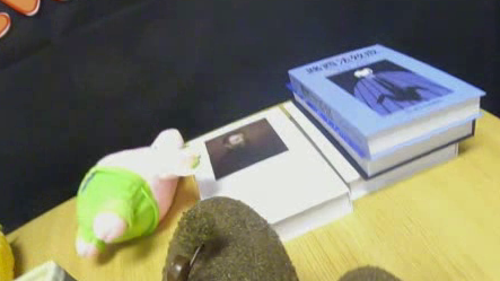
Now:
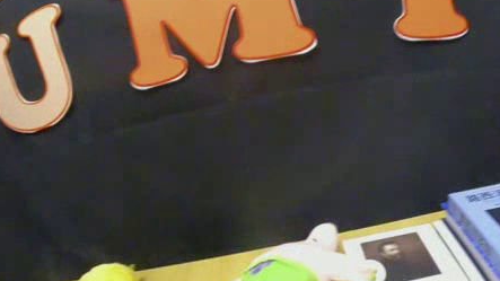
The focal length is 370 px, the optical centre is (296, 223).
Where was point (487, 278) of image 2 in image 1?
[337, 145]
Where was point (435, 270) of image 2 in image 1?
[281, 148]
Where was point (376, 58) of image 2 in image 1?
out of view
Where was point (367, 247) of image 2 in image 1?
[211, 143]
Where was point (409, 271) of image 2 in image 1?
[253, 155]
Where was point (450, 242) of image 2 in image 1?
[300, 119]
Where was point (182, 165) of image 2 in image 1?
[25, 114]
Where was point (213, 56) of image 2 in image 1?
[32, 4]
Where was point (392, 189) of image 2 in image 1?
[239, 89]
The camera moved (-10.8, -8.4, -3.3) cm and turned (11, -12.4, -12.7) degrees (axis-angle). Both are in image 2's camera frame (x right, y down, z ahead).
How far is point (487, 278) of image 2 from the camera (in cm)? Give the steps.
In image 1: (337, 145)
Lens distortion: too large to triangulate
Depth: about 47.0 cm
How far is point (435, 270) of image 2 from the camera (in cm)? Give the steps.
In image 1: (281, 148)
Lens distortion: too large to triangulate
Depth: about 51.8 cm
